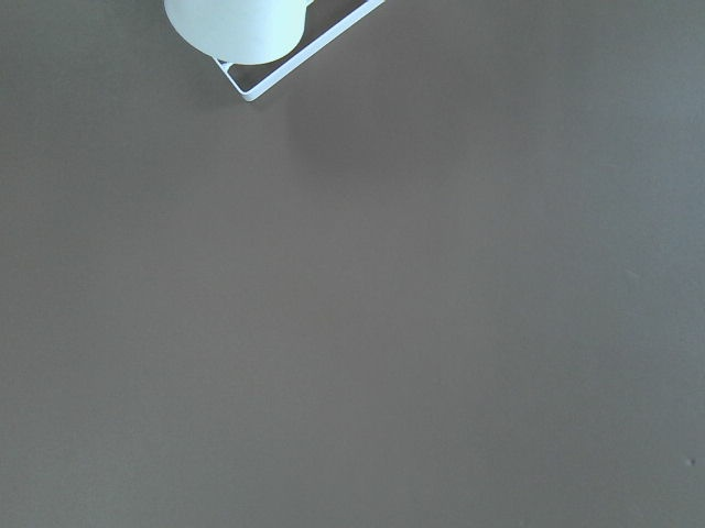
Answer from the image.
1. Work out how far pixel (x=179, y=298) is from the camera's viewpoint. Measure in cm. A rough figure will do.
Approx. 35cm
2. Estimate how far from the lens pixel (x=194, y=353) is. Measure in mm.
Approx. 348mm
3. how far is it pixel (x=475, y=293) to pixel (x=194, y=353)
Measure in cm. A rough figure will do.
Approx. 19cm
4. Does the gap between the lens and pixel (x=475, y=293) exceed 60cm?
No
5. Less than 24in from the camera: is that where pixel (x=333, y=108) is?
Yes
